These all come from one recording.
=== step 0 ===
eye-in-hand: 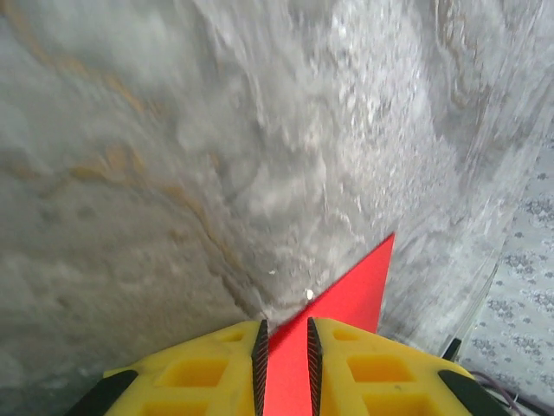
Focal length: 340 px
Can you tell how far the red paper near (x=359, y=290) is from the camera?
About 145 millimeters
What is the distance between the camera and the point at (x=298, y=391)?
About 128 millimeters
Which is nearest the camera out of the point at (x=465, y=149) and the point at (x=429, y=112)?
The point at (x=429, y=112)
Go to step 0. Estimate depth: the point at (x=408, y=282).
About 203 millimeters
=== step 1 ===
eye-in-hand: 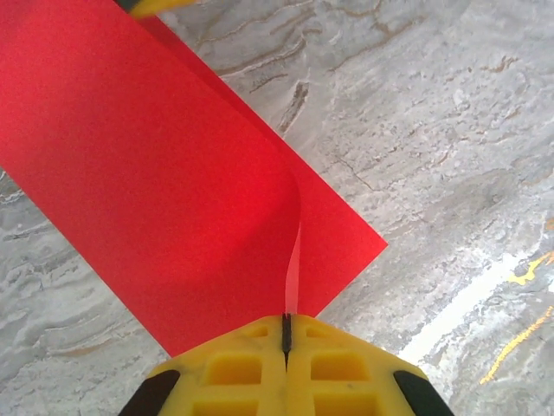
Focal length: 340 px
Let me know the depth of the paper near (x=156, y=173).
About 144 millimeters
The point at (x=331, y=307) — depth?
About 138 millimeters
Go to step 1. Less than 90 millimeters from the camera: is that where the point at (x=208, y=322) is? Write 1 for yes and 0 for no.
0
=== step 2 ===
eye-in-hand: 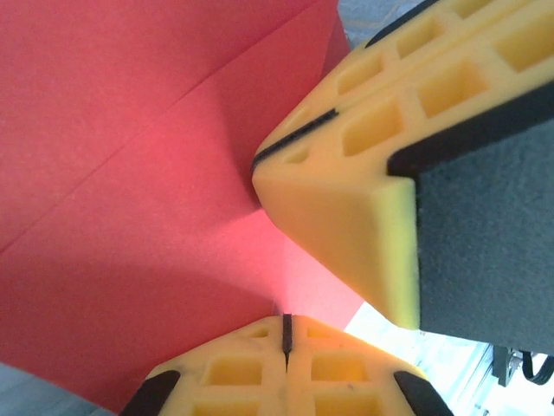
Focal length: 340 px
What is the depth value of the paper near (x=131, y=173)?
About 59 millimeters
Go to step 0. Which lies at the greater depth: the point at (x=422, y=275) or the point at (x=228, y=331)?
The point at (x=422, y=275)
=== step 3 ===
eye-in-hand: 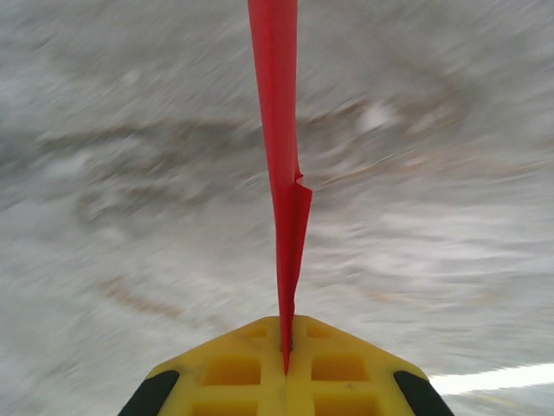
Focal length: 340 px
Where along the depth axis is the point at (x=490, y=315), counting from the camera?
About 200 millimeters
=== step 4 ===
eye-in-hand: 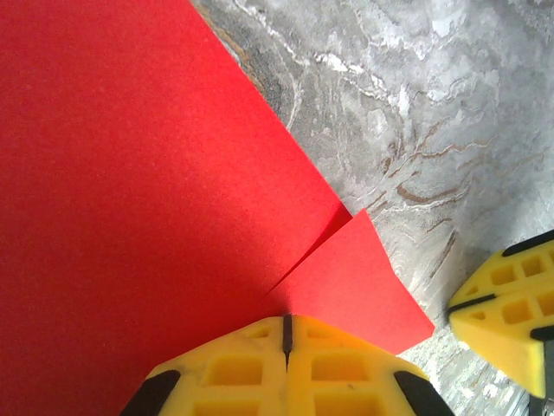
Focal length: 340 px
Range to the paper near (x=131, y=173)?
About 62 millimeters
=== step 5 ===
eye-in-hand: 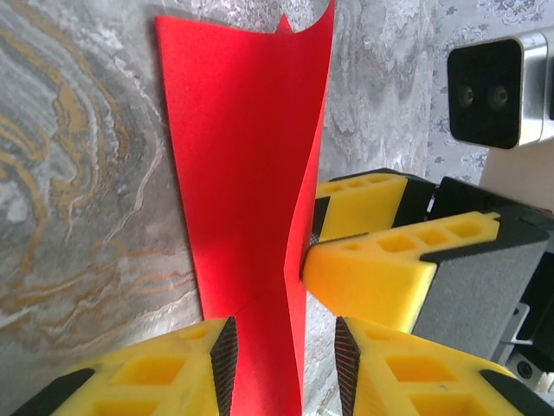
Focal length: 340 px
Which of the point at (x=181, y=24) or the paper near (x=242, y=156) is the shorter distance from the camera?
The point at (x=181, y=24)
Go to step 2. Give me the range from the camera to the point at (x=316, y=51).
About 80 millimeters
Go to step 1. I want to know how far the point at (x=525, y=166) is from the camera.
About 139 millimeters
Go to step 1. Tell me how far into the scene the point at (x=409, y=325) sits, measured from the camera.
About 135 millimeters
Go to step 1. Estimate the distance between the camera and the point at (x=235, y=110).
About 147 millimeters
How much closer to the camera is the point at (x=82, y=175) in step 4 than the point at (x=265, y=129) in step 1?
89 millimeters
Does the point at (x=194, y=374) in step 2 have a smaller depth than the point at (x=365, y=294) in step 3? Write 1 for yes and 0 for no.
1
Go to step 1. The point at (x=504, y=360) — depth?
About 132 millimeters
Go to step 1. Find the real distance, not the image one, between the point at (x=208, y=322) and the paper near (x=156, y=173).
About 66 millimeters
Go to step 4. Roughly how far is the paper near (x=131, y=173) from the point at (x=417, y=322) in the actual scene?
About 126 millimeters
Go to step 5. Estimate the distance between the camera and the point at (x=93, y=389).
About 57 millimeters
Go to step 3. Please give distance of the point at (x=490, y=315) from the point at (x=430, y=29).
About 181 millimeters
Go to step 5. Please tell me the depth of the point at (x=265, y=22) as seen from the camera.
About 129 millimeters
